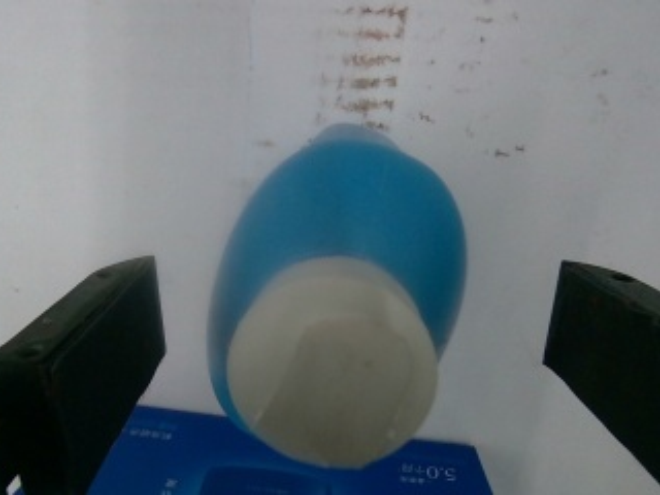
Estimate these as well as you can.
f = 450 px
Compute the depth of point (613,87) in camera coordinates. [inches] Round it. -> Approximately 10 in.
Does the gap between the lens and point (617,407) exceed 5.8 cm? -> yes
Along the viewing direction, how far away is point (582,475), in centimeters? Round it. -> Looks like 32 cm.
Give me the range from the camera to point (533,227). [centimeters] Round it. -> Point (533,227) sits about 28 cm away.
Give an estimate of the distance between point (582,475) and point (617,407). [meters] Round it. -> Roughly 0.30 m in a straight line.
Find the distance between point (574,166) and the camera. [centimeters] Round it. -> I'd say 27 cm.
